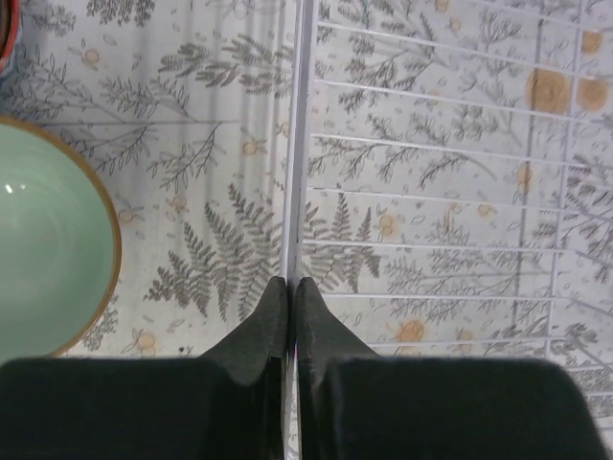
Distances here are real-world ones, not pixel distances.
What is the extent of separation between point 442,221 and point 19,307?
281 mm

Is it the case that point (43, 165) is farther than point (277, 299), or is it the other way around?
point (43, 165)

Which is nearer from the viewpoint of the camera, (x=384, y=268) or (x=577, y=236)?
(x=384, y=268)

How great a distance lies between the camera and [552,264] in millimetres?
327

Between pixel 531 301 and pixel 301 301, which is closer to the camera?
pixel 301 301

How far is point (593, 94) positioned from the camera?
12.88 inches

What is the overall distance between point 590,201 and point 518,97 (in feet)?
0.34

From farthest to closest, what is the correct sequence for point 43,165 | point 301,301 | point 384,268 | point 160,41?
point 384,268 → point 160,41 → point 43,165 → point 301,301

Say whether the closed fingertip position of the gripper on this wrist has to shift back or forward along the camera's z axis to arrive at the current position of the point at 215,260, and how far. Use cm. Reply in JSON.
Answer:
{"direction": "forward", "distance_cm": 11.7}

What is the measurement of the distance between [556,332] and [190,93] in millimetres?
328

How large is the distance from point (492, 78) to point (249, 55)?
6.99 inches

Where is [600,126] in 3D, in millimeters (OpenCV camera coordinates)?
(231, -81, 330)

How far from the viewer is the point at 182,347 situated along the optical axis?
0.26 meters

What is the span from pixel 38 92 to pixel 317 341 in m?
0.24

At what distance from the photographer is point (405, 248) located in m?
0.30

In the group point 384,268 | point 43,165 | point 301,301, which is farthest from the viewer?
point 384,268

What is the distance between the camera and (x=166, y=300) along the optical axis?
0.852 feet

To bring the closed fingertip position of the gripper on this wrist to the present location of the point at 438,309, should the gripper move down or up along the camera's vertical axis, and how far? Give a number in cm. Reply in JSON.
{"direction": "down", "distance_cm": 3.8}

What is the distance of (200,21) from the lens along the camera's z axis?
25.6cm

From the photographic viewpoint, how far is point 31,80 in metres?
0.23

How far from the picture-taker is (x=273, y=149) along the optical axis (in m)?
0.27

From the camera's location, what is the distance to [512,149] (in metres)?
0.31

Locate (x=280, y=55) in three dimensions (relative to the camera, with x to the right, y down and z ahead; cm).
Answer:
(-1.7, -11.3, 26.8)

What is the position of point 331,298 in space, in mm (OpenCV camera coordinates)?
(17, 47, 286)

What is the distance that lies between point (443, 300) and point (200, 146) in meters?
0.20

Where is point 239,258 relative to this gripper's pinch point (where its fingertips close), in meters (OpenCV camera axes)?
(-0.039, -0.002, 0.120)

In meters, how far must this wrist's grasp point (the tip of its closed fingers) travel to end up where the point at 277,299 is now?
0.03
